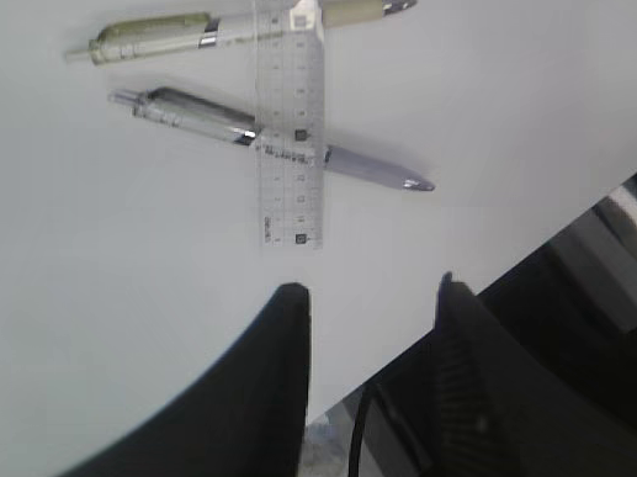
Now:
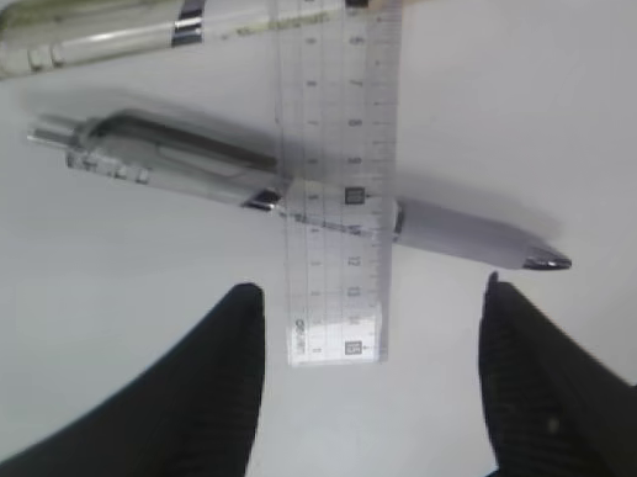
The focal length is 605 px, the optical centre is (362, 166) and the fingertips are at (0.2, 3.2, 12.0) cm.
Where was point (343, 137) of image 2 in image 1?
[294, 99]
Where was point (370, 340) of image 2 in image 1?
[311, 233]
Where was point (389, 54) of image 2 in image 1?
[319, 53]
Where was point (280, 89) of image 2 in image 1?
[257, 71]
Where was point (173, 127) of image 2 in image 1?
[193, 95]
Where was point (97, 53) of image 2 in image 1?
[158, 50]
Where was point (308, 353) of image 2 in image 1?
[272, 241]
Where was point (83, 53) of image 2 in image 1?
[150, 50]
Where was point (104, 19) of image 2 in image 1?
[162, 32]
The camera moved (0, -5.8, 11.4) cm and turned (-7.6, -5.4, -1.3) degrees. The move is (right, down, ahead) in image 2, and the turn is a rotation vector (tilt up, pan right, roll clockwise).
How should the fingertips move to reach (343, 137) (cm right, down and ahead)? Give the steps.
Match in image 1: (294, 99)
Lens distortion: small
Without the rotation = (294, 99) rotated by (7.6, 5.4, 1.3) degrees = (353, 16)
Disparity in y = 16 - 137 = -121 px
Pixels from centre = 16 - 166 = -150 px
Depth = (focal length * move down - pixels from centre * move ahead) / disparity = (605 * (-5.8) - (-150) * 11.4) / (-121) = (-3509 - (-1710)) / (-121) = -1799 / (-121) = 14.9 cm
Right of the camera = (x - centre x) * depth / focal length = (343 - 362) * 14.9 / 605 = -0.5 cm
Down from the camera = (y - centre y) * depth / focal length = (137 - 166) * 14.9 / 605 = -0.7 cm
Offset = (right, down, depth) - fingertips = (-0.5, -0.7, 14.9) - (0.2, 3.2, 12.0) = (-0.7, -3.9, 2.9) cm
Would the fingertips close on that exact spot? no
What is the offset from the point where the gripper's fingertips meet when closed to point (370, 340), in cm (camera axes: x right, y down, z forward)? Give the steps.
Match in image 1: (311, 233)
Lens distortion: small
Without the rotation = (311, 233) rotated by (7.6, 5.4, 1.3) degrees = (368, 152)
Disparity in y = 152 - 340 = -188 px
Pixels from centre = 152 - 166 = -14 px
Depth = (focal length * move down - pixels from centre * move ahead) / disparity = (605 * (-5.8) - (-14) * 11.4) / (-188) = (-3509 - (-159.6)) / (-188) = -3349.4 / (-188) = 17.8 cm
Right of the camera = (x - centre x) * depth / focal length = (370 - 362) * 17.8 / 605 = 0.2 cm
Down from the camera = (y - centre y) * depth / focal length = (340 - 166) * 17.8 / 605 = 5.1 cm
Offset = (right, down, depth) - fingertips = (0.2, 5.1, 17.8) - (0.2, 3.2, 12.0) = (0.0, 1.9, 5.8) cm
Would the fingertips close on that exact spot? no
